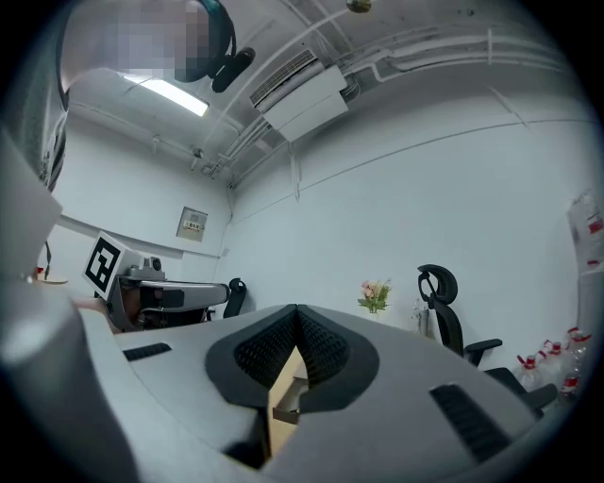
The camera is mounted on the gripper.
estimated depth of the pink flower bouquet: 53.8 cm.
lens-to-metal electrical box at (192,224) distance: 217.6 cm.
